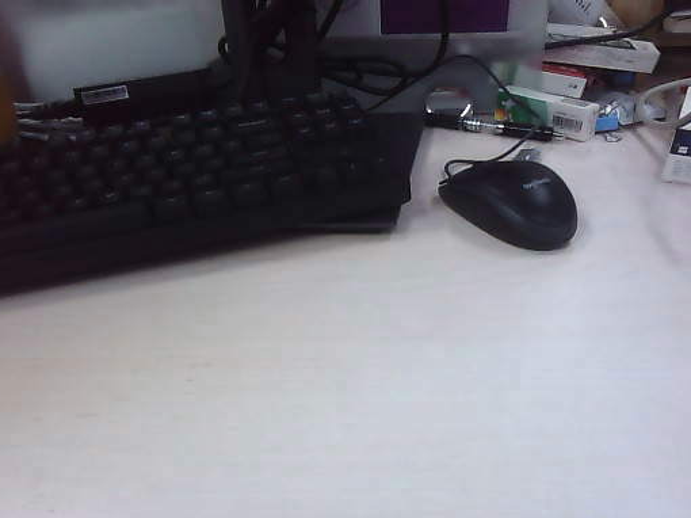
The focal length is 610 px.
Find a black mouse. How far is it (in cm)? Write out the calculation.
Position in the image: (520, 202)
Opposite edges: (450, 206), (576, 206)
Apparent size = 576 - 450 = 126 px
Real size ~ 8.7 cm
Distance = focal length * real size / apparent size = 610 * 8.7 / 126 = 42.1 cm
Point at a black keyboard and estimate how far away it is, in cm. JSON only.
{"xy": [99, 200], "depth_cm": 38.8}
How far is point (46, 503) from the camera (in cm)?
25.7
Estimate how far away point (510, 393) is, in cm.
29.4
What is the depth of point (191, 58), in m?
0.58
